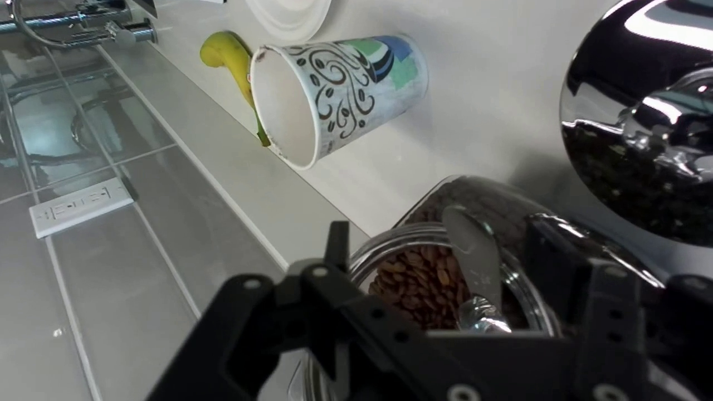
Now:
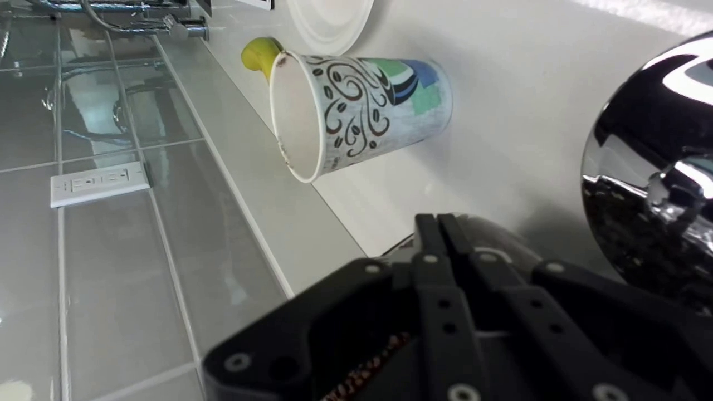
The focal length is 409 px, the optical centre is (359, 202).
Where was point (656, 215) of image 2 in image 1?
[631, 147]
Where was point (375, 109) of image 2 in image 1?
[360, 89]
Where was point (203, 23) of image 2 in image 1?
[148, 25]
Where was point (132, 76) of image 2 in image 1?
[80, 92]
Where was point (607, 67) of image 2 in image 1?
[571, 19]
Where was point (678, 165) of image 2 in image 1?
[646, 100]
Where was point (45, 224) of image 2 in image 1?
[36, 255]
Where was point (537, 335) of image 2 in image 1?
on the gripper
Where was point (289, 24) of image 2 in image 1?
[246, 15]
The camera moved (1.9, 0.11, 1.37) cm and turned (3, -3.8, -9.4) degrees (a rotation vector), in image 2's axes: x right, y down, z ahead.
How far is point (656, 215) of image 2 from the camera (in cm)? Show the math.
Same point in image 1: (631, 147)
Lens distortion: small
Without the rotation = (631, 147) rotated by (-3, 3.8, 9.4) degrees = (675, 216)
Shift in x = 675 - 656 = 19 px
Pixels from centre = 675 - 359 = 316 px
Depth = (focal length * move right - pixels from centre * move ahead) / shift = (409 * 1.9 - 316 * 1.37) / 19 = (777.1 - 432.92) / 19 = 344.18 / 19 = 18.1 cm
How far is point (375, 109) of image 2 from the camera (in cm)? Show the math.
Same point in image 1: (360, 89)
Lens distortion: small
Without the rotation = (360, 89) rotated by (-3, 3.8, 9.4) degrees = (403, 115)
Shift in x = 403 - 375 = 28 px
Pixels from centre = 403 - 359 = 44 px
Depth = (focal length * move right - pixels from centre * move ahead) / shift = (409 * 1.9 - 44 * 1.37) / 28 = (777.1 - 60.28) / 28 = 716.82 / 28 = 25.6 cm
